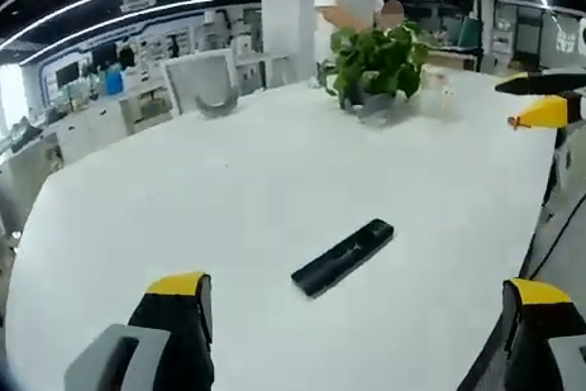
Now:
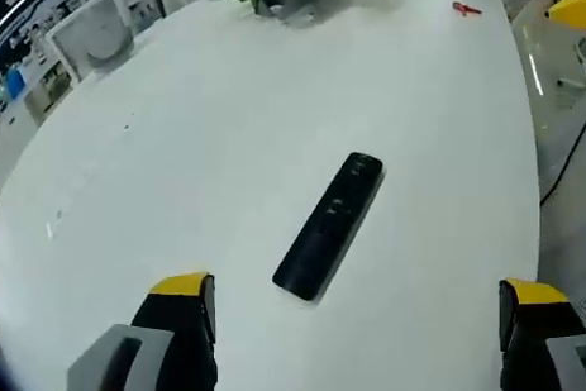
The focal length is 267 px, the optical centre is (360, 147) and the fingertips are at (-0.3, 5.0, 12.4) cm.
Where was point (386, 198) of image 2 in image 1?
[390, 252]
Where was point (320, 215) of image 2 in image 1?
[340, 248]
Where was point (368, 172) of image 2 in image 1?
[382, 233]
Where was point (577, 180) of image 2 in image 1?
[565, 259]
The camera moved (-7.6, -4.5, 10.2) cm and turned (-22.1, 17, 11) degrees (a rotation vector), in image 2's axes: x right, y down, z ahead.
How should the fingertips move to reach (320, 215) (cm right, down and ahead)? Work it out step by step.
Same point in image 1: (340, 248)
Lens distortion: too large to triangulate
Depth by eye ≈ 22.7 cm
Right of the camera ≈ -3.5 cm
Down from the camera ≈ 6.0 cm
Offset = (right, down, depth) − fingertips = (-3.5, 6.0, 22.7) − (-0.3, 5.0, 12.4) = (-3.2, 1.0, 10.3) cm
Between the fingers? no
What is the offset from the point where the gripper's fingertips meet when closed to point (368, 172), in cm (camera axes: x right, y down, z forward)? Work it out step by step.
Same point in image 1: (382, 233)
Lens distortion: small
Without the rotation = (382, 233) rotated by (22.1, -17, -11) degrees = (308, 130)
Disparity in x = 308 − 368 = -60 px
Pixels from centre = 308 − 360 = -52 px
Depth = (focal length × move right − pixels from centre × move ahead) ÷ disparity = (267 × (-7.6) − (-52) × 10.2) ÷ (-60) = (-2029.2 − (-530.4)) ÷ (-60) = -1498.8 ÷ (-60) = 25.0 cm
Right of the camera = (x − centre x) × depth ÷ focal length = (368 − 360) × 25.0 ÷ 267 = 0.7 cm
Down from the camera = (y − centre y) × depth ÷ focal length = (172 − 147) × 25.0 ÷ 267 = 2.3 cm
Offset = (right, down, depth) − fingertips = (0.7, 2.3, 25.0) − (-0.3, 5.0, 12.4) = (1.0, -2.7, 12.6) cm
Between the fingers? no
